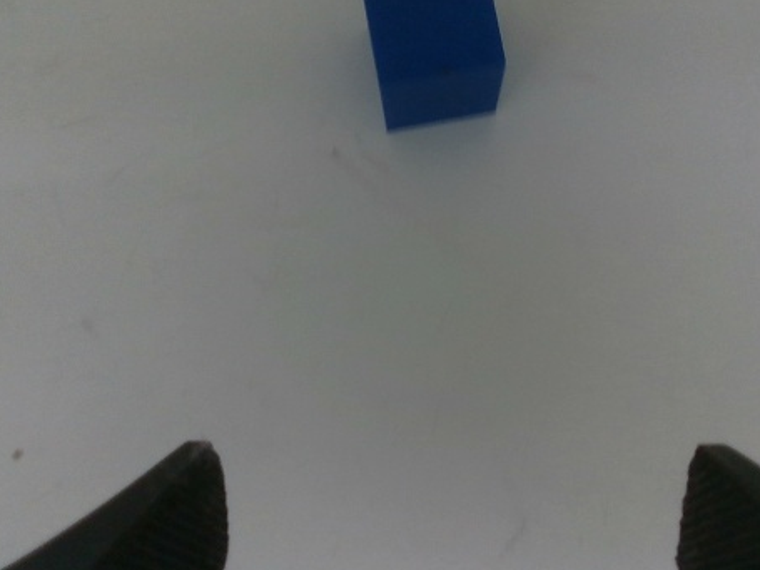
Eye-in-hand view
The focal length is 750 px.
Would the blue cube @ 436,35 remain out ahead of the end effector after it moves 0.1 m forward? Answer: yes
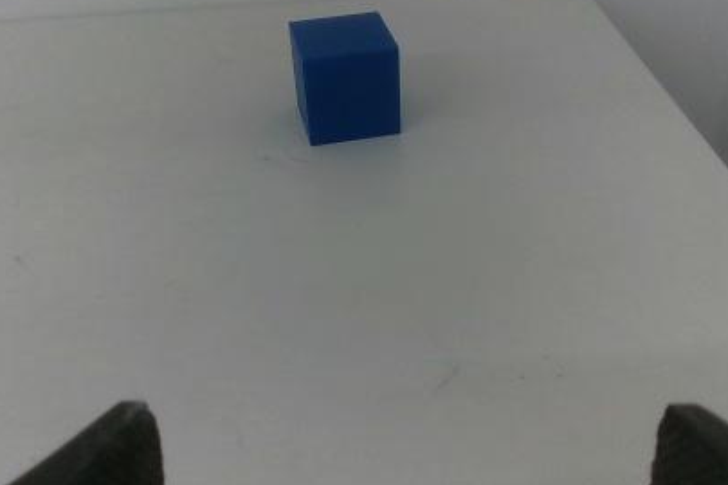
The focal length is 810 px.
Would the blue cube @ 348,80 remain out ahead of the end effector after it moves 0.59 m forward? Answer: no
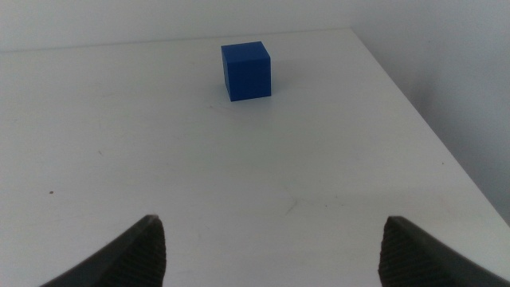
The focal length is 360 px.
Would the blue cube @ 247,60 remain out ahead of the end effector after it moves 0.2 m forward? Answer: yes
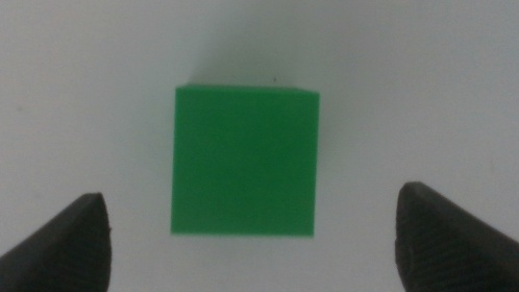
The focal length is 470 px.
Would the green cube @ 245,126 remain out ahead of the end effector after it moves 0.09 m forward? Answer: no
